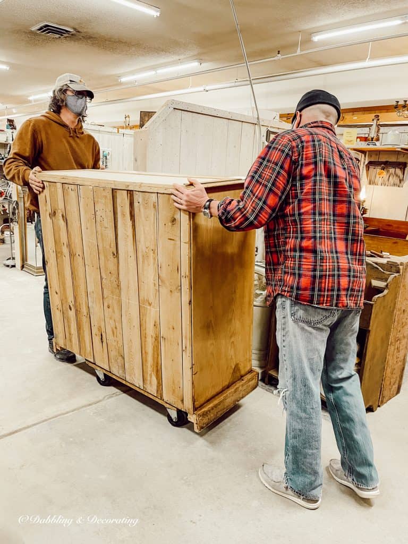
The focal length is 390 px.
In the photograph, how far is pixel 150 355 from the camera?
203 centimetres

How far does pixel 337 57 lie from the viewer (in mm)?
8055

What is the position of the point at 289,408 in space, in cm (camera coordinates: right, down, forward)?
(35, 57, 160)

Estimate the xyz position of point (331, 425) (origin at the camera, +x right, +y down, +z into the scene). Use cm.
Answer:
(72, 87, 218)

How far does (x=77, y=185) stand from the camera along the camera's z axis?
6.93 ft

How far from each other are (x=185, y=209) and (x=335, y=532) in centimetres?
142

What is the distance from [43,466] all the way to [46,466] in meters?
0.01

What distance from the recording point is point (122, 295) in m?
2.09

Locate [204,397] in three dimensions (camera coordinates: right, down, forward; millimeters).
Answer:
(4, 646, 1991)

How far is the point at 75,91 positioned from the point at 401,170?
5.38 meters

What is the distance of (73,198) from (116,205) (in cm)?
37

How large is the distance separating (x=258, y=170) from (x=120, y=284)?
3.26ft

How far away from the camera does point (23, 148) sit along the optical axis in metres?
2.49

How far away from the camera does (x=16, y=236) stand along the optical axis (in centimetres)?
510

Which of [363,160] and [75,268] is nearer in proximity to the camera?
[75,268]

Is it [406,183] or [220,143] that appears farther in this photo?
[406,183]

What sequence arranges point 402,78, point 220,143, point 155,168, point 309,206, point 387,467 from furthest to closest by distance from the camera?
point 402,78 > point 220,143 > point 155,168 > point 387,467 > point 309,206

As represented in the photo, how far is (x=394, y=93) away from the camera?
24.7ft

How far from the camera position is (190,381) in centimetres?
187

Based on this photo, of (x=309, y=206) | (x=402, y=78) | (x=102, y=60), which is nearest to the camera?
(x=309, y=206)

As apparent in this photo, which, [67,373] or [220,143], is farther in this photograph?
[220,143]

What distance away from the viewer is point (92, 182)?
2010 millimetres

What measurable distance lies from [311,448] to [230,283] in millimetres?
852
